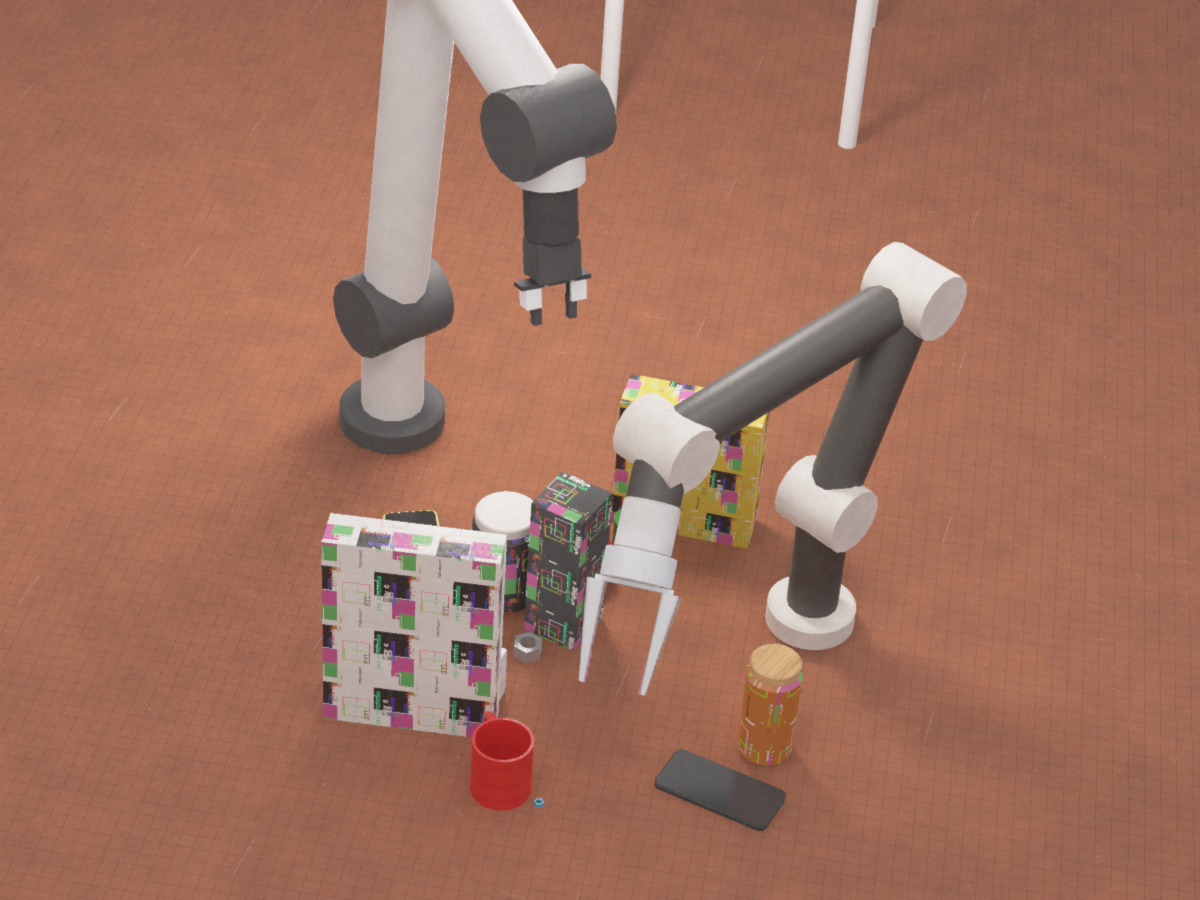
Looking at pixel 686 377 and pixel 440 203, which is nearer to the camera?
pixel 686 377

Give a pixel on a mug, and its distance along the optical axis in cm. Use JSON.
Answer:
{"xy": [501, 763], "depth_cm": 301.4}

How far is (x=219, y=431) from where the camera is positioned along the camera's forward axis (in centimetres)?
356.5

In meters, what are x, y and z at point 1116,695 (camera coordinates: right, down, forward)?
(0.626, 0.298, 3.268)

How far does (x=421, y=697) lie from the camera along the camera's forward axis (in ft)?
10.231

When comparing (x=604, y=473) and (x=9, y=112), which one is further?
(x=9, y=112)

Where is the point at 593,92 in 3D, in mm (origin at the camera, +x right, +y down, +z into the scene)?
(-7, -405, 3057)

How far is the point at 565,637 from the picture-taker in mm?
3267

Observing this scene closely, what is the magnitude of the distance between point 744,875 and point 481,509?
566mm

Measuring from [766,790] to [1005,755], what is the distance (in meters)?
0.299

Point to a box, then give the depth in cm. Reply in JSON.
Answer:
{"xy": [411, 624], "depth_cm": 304.9}

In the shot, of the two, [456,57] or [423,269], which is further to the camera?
[456,57]

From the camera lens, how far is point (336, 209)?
398.7cm

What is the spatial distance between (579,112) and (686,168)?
109.8 cm

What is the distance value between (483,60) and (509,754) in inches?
31.22

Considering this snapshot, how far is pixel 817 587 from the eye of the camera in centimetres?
326.2

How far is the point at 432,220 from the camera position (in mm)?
3362

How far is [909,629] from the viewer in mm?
3340

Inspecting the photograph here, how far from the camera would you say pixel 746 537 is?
3430 millimetres
